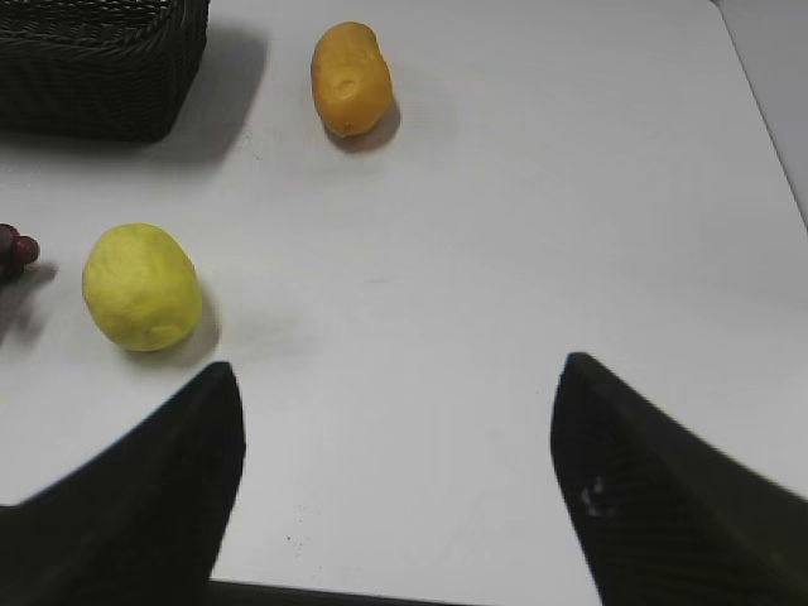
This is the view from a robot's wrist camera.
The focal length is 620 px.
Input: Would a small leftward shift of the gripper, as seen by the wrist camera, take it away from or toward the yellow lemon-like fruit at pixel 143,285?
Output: Toward.
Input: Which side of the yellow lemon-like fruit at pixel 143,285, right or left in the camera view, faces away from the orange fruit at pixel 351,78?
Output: Left.
